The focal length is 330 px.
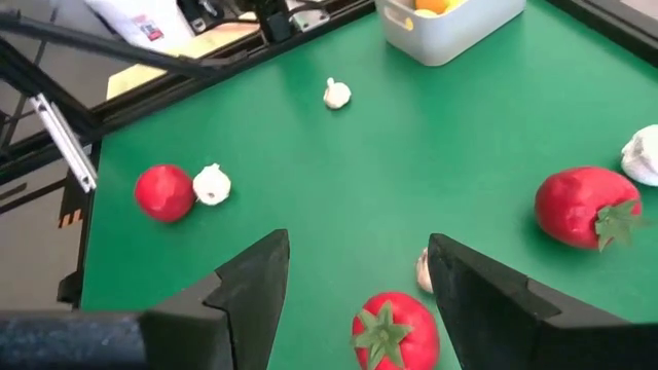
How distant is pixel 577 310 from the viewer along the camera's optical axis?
60mm

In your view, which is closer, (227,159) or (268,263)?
(268,263)

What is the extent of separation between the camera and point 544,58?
1.360 ft

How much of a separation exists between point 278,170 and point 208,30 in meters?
0.422

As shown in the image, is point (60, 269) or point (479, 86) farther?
point (60, 269)

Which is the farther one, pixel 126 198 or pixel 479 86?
pixel 126 198

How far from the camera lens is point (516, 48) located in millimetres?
433

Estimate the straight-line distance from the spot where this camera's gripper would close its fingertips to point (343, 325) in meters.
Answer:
0.229

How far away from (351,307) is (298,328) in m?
0.054

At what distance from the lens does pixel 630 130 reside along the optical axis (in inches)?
13.26

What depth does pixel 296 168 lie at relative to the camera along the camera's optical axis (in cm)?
42.4

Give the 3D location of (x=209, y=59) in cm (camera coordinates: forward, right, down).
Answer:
(55.7, -20.3, -21.5)

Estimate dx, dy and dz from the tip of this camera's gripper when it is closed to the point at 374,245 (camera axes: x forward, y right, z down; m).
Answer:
(0.234, 0.036, 0.041)

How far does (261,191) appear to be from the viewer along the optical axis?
418 millimetres

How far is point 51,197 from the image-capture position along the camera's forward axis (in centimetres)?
187.6

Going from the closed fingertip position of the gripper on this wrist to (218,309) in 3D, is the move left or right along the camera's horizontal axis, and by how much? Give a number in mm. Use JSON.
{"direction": "left", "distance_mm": 30}

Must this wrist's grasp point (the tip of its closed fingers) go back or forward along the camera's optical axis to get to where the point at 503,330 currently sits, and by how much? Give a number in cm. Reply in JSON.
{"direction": "back", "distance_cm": 4.1}

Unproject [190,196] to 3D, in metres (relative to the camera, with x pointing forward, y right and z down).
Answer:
(0.415, -0.174, 0.012)

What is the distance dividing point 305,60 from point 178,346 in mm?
545

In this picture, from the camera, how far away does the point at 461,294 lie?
8.4 centimetres

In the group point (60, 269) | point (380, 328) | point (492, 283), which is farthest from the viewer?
point (60, 269)

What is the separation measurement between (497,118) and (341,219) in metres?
0.216

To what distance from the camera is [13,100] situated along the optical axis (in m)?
2.692

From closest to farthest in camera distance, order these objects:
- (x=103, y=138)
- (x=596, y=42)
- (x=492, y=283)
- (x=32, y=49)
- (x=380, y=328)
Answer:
(x=492, y=283)
(x=380, y=328)
(x=596, y=42)
(x=32, y=49)
(x=103, y=138)

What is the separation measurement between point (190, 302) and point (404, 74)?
458 millimetres

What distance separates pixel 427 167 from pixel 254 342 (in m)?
0.334

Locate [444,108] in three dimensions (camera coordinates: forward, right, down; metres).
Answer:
(0.412, 0.143, -0.098)
